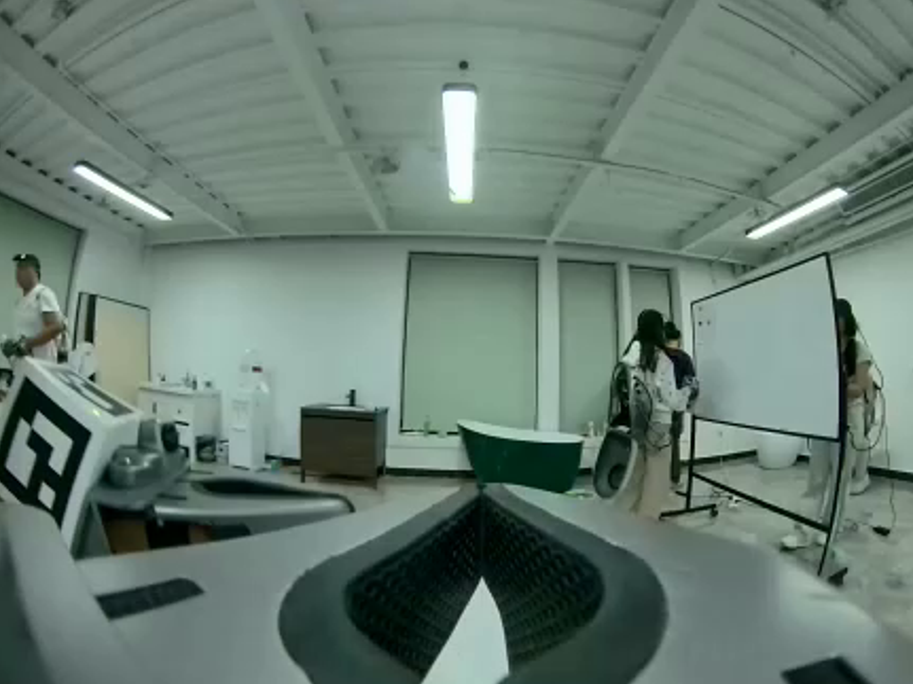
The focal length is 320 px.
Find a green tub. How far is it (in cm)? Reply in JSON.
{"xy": [530, 456], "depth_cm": 289.2}
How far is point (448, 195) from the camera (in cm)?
355.5
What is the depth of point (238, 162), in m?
2.800
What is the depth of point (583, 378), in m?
4.028
